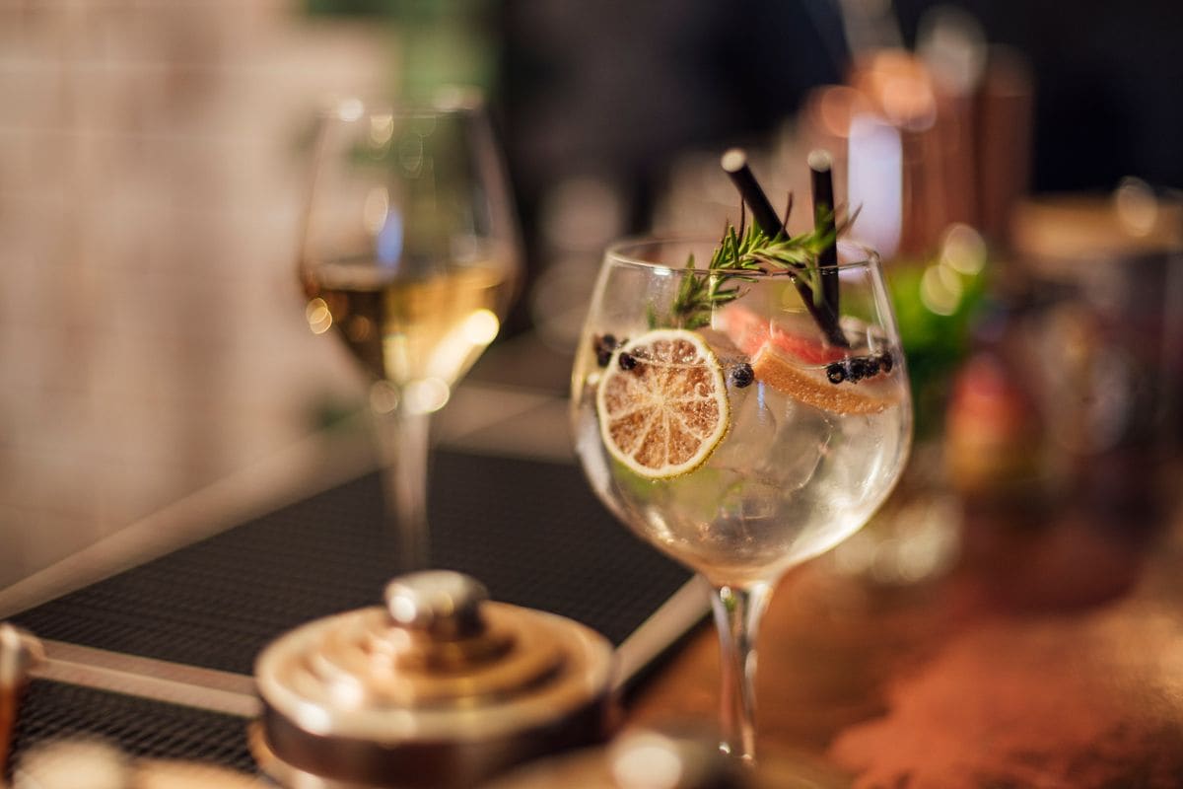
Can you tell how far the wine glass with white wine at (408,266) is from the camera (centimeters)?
89.1 cm.
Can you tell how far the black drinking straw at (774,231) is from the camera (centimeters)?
64.6 cm.
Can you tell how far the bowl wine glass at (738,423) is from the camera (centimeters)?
63.6 cm.
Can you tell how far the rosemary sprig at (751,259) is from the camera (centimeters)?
64.0 cm.
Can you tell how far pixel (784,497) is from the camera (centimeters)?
64.9 cm.
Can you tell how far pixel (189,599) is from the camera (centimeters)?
87.4 cm.
